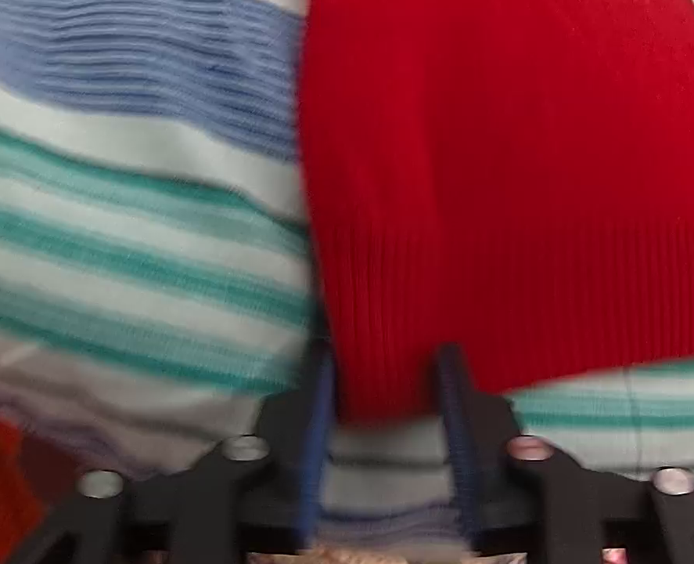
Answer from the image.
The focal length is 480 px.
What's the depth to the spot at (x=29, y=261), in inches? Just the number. 3.8
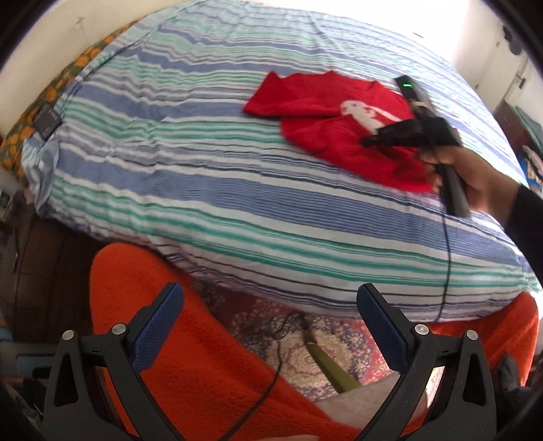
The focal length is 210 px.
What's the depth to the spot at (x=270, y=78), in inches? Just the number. 13.5
